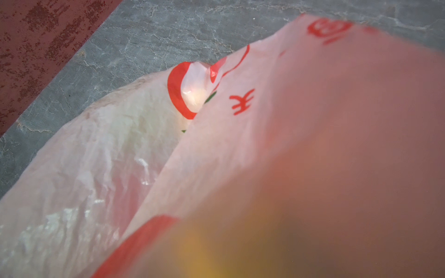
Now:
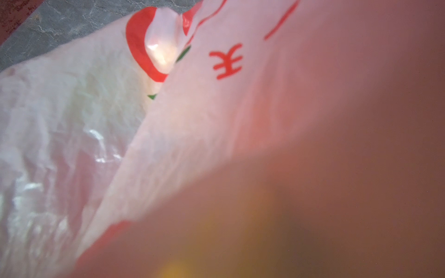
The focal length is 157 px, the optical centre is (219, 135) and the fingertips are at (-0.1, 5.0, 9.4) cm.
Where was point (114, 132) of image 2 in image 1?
[156, 160]
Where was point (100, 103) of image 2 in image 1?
[147, 138]
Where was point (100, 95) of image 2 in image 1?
[147, 131]
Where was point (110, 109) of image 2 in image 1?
[154, 142]
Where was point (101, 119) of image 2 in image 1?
[147, 150]
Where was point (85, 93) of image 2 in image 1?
[137, 130]
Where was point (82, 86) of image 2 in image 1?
[136, 125]
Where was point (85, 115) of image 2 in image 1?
[136, 147]
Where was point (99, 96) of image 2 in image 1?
[146, 133]
